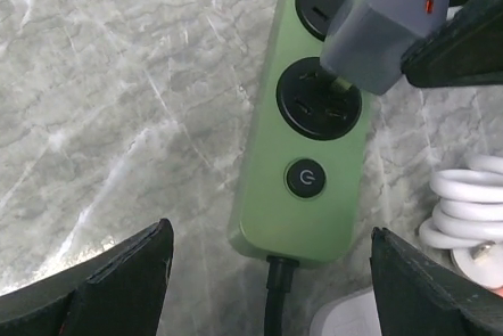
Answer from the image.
Input: Which direction, right or left, takes the gripper farther from the grey block-shaped plug?
Output: left
Input: Seen in the photo, is the green power strip positioned left or right of the grey block-shaped plug?
Output: left
Input: Vertically in the image, from the green power strip to the grey block-shaped plug: up or down?
Output: up
